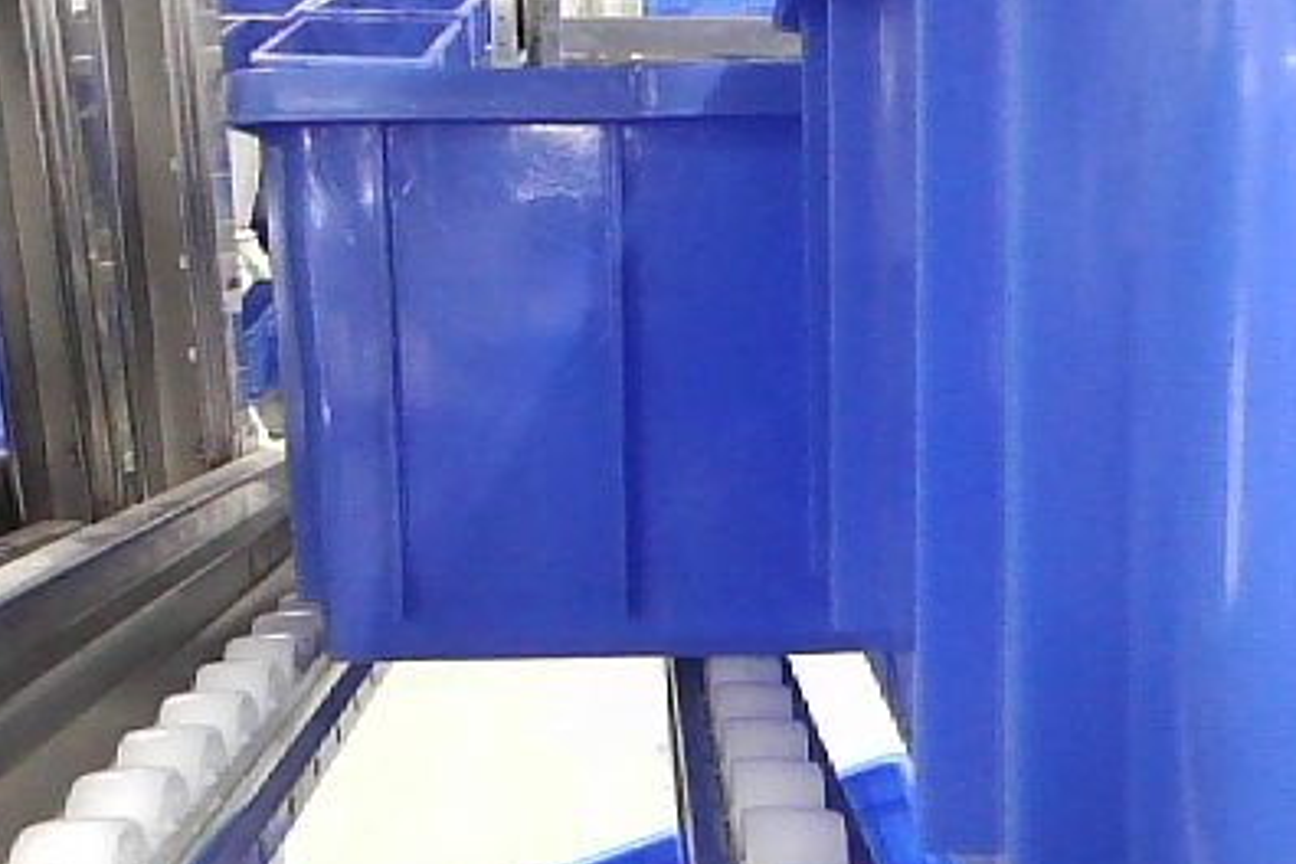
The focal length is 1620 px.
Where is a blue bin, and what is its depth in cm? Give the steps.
Position in the image: (551, 368)
Edge pixels: (512, 74), (562, 651)
Span in the image = √((562 - 512)² + (651 - 74)²) = 579 px
Actual span ≈ 18.1 cm
Distance from the camera = focal length × actual span / span in the image = 1620 × 18.1 / 579 = 50.6 cm
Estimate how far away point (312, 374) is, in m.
0.507
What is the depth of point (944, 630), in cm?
24.7
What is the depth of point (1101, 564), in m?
0.189
